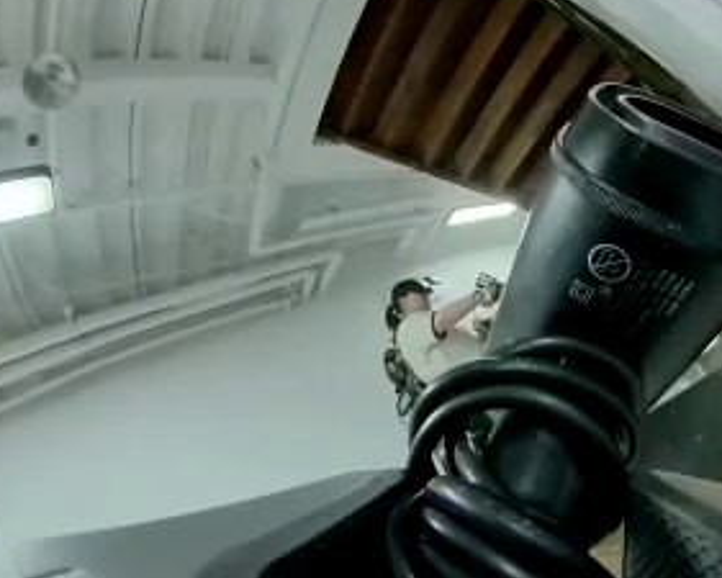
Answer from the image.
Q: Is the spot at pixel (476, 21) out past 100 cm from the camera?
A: Yes
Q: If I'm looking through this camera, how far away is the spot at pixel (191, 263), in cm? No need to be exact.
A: 276 cm
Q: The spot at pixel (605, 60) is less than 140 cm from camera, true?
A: No
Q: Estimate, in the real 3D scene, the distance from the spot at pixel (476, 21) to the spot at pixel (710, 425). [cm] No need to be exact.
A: 224 cm
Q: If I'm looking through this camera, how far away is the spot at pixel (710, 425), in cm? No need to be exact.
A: 33 cm
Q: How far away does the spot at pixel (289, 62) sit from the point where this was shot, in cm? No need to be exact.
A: 174 cm
